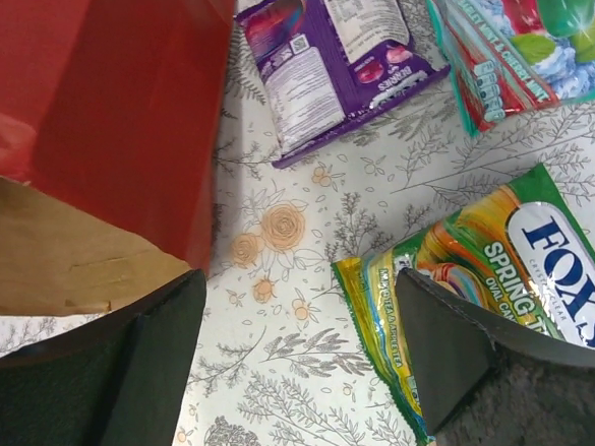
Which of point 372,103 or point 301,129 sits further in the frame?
point 301,129

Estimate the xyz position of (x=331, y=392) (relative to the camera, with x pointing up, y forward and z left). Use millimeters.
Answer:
(-131, 302, -26)

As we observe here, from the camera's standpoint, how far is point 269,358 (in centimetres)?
32.5

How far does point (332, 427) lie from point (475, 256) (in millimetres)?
169

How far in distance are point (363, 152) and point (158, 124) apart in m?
0.150

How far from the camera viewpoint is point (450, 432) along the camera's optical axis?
0.096m

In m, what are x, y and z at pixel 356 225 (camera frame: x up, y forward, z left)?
(-0.002, 0.306, -0.045)

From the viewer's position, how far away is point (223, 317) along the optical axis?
345 mm

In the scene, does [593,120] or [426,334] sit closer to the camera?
[426,334]

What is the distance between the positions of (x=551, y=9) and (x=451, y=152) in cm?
10.3

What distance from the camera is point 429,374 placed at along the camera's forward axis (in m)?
0.111

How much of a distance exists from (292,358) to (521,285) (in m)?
0.176

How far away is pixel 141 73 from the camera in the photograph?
0.248 m

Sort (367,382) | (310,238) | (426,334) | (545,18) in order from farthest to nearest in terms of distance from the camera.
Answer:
(310,238)
(367,382)
(545,18)
(426,334)

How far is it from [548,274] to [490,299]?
0.035m

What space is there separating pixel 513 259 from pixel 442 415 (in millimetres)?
166

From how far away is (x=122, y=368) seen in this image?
83 millimetres

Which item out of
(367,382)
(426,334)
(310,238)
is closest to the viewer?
(426,334)

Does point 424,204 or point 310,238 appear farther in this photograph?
point 310,238

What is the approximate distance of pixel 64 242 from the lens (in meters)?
0.406

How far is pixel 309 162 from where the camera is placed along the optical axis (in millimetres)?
327

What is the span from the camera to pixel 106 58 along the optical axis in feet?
0.738

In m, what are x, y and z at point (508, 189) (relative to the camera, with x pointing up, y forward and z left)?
(0.021, 0.241, -0.129)
